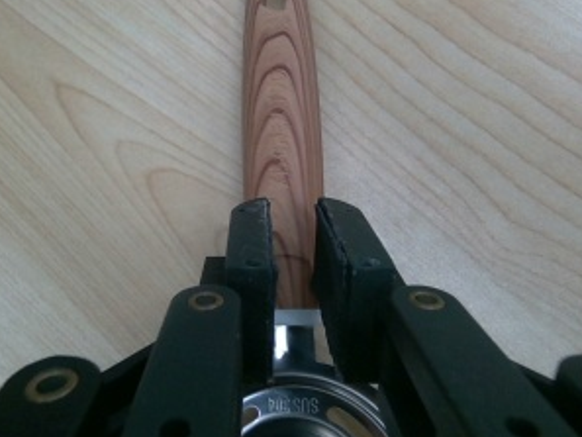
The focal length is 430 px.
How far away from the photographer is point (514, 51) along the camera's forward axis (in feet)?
0.477

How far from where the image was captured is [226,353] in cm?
6.0

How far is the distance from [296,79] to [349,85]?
0.032 m

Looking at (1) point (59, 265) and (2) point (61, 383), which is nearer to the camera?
(2) point (61, 383)

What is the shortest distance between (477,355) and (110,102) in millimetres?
131

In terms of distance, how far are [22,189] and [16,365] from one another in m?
0.055

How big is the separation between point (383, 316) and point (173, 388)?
0.041m

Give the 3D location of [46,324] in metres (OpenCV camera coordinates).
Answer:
(-0.075, 0.033, 0.126)

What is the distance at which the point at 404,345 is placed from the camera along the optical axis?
6.9 centimetres

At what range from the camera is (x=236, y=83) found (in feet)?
0.465

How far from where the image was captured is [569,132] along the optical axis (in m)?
0.140

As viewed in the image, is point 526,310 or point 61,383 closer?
point 61,383

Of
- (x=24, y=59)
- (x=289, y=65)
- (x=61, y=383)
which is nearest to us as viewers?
(x=61, y=383)

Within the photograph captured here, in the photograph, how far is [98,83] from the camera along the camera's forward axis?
0.141 metres

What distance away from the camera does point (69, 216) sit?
0.433ft

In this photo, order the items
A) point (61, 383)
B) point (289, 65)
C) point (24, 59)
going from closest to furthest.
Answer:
1. point (61, 383)
2. point (289, 65)
3. point (24, 59)

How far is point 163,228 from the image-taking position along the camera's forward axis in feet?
0.432

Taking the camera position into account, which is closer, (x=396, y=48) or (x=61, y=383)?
(x=61, y=383)

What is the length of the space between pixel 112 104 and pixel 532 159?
0.450 ft

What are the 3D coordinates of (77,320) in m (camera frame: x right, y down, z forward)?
(-0.066, 0.031, 0.126)

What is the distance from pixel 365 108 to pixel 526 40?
0.059m

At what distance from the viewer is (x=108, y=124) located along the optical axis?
0.453 ft

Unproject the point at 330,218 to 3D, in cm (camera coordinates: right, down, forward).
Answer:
(0.8, 0.0, 9.5)
